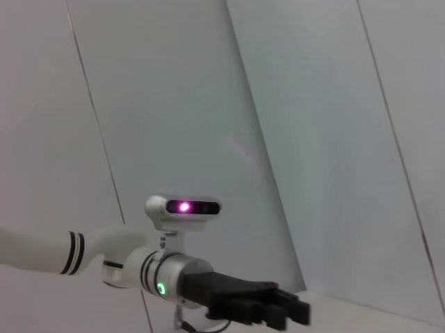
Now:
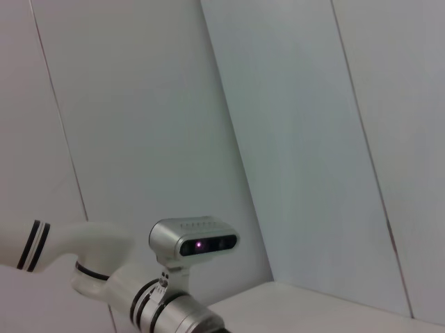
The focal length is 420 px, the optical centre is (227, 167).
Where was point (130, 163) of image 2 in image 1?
[165, 175]
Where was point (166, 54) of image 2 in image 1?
[198, 69]
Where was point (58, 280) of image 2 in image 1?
[99, 288]
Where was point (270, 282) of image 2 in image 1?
[303, 291]
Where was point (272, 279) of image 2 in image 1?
[305, 289]
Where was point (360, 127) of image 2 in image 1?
[393, 140]
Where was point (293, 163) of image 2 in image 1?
[325, 174]
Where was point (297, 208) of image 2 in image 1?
[329, 218]
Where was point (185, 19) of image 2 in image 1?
[216, 35]
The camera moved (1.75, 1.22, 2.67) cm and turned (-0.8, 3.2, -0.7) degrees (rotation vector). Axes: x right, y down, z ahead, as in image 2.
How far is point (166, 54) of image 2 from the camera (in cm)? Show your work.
Match in image 1: (198, 69)
Lens distortion: small
Corrected for the turn = (198, 69) rotated by (0.8, -3.2, 0.7) degrees = (175, 62)
Shift in x = 175 - 166 = 9 px, too small to triangulate
Depth by eye: about 95.0 cm
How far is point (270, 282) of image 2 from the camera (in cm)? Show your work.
Match in image 1: (303, 291)
Lens distortion: small
Corrected for the turn = (303, 291) rotated by (0.8, -3.2, 0.7) degrees = (277, 284)
Shift in x = 277 - 270 = 7 px, too small to triangulate
Depth by eye: about 102.7 cm
